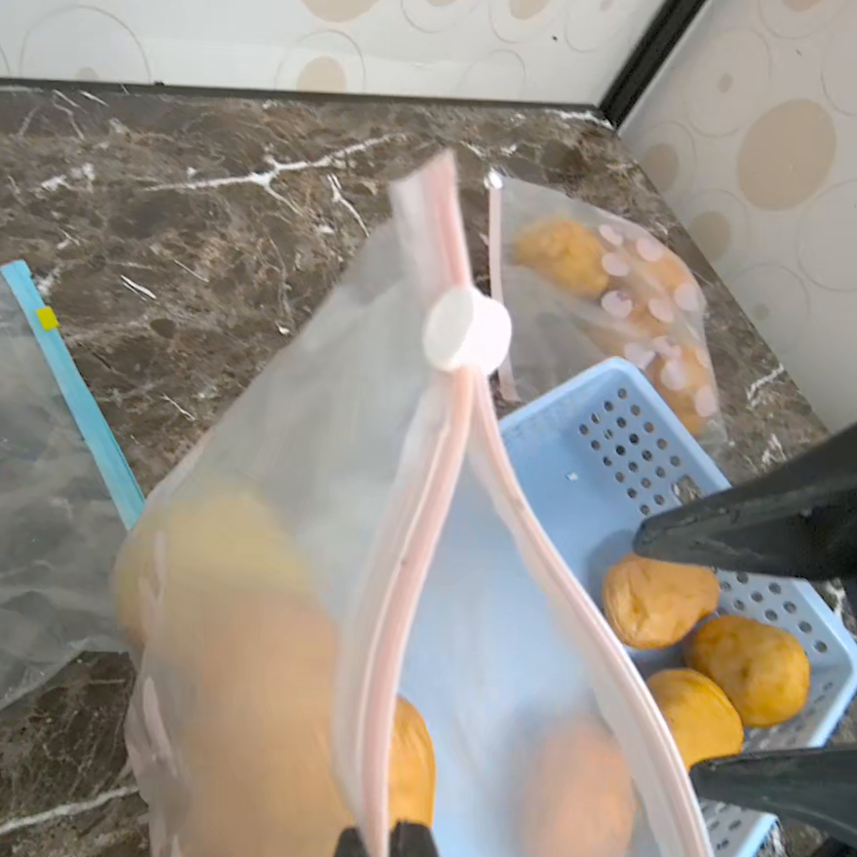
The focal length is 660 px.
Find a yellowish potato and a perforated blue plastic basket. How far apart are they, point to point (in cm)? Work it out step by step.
Yellowish potato: pixel (751, 655), depth ≈ 40.9 cm
Perforated blue plastic basket: pixel (601, 448), depth ≈ 51.4 cm
Gap in the image plane ≈ 14.0 cm
Depth gap = 51.4 − 40.9 = 10.5 cm
Straight-line distance = √(gap in the image plane² + depth gap²) = √(14.0² + 10.5²) = 17.5 cm
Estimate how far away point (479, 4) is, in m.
0.675
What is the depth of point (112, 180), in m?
0.496
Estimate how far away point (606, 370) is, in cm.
47.4
